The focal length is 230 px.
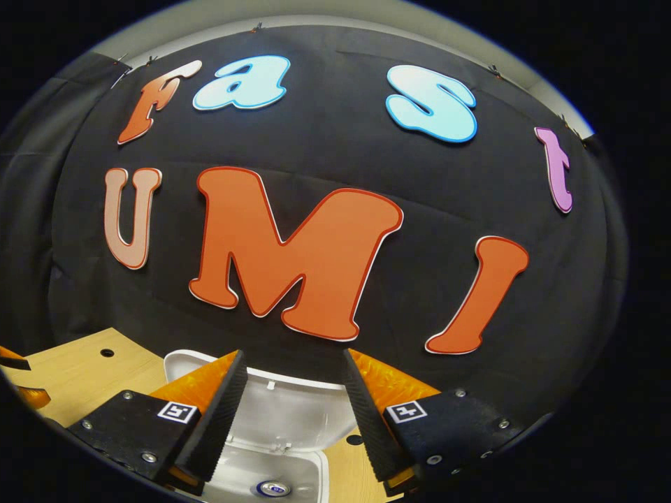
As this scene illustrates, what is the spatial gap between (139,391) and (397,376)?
26.86 inches

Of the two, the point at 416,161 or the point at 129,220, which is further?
the point at 129,220

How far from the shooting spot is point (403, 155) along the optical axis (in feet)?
1.072

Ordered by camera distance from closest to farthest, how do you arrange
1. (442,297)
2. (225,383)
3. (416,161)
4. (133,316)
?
(225,383), (416,161), (442,297), (133,316)

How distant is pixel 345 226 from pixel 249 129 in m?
0.258

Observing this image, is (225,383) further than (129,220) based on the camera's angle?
No

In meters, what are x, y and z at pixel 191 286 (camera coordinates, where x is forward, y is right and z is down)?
(0.392, -0.295, 0.083)

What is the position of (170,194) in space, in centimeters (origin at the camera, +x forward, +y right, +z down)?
(35.1, -32.4, -13.6)

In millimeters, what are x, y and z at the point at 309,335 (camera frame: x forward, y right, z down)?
(401, -45, 182)

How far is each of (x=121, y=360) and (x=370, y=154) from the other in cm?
90.8

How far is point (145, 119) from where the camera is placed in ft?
1.038

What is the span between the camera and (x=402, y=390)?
9.0 centimetres

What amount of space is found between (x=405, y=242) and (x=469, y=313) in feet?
0.720

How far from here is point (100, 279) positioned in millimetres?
425

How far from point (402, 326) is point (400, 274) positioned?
0.116 m

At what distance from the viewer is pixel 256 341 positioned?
0.413m

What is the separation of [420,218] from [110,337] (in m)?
1.010

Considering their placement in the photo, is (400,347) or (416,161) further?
(400,347)

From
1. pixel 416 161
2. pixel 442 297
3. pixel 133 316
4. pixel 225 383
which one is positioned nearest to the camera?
pixel 225 383

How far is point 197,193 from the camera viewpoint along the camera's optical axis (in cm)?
34.7

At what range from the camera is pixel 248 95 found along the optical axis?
311 millimetres

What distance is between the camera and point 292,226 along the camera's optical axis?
0.349m

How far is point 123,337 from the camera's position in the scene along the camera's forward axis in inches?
18.83
